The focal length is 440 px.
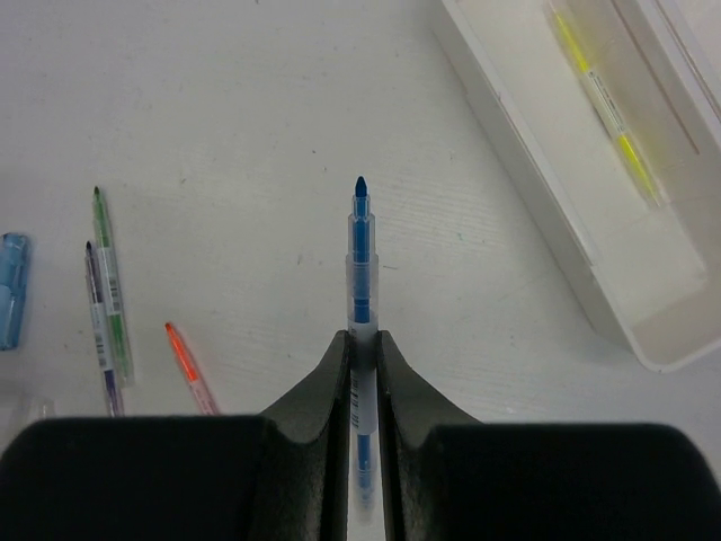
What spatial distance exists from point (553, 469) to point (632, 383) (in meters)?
0.32

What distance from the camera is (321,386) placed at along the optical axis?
0.10 metres

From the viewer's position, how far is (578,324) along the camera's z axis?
301mm

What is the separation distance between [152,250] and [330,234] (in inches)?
5.08

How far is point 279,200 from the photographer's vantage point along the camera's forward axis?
12.22 inches

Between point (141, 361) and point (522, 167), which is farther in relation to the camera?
point (141, 361)

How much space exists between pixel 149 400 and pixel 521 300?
27.3cm

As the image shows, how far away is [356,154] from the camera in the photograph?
12.09 inches

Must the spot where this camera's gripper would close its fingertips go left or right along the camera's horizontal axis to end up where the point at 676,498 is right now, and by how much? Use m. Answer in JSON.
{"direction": "right", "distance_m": 0.022}

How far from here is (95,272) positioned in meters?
0.32

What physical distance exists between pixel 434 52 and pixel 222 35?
0.15 meters

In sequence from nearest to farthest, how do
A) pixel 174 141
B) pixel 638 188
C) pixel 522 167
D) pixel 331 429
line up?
pixel 331 429, pixel 522 167, pixel 638 188, pixel 174 141

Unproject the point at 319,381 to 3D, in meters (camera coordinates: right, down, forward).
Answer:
(-0.011, 0.023, 0.100)

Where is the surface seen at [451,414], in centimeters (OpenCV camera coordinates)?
(1.5, 2.5, 8.1)

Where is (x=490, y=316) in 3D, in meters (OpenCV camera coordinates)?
(0.083, 0.026, 0.304)

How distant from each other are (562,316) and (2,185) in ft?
1.35

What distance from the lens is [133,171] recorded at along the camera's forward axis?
0.32 meters

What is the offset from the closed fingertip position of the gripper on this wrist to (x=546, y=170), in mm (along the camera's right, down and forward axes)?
(99, -76, 92)

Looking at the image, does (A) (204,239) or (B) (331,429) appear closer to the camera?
(B) (331,429)

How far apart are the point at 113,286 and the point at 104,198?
64mm

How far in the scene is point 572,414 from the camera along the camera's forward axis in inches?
11.89

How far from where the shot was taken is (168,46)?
1.027 feet

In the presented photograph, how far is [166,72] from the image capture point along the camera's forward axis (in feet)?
1.03

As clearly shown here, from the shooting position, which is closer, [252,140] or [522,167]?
[522,167]

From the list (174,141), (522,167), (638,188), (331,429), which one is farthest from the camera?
(174,141)

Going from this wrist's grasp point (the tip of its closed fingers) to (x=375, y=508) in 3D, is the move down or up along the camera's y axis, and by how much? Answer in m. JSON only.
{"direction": "down", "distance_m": 0.145}

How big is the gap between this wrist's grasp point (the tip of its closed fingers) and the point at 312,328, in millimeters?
167
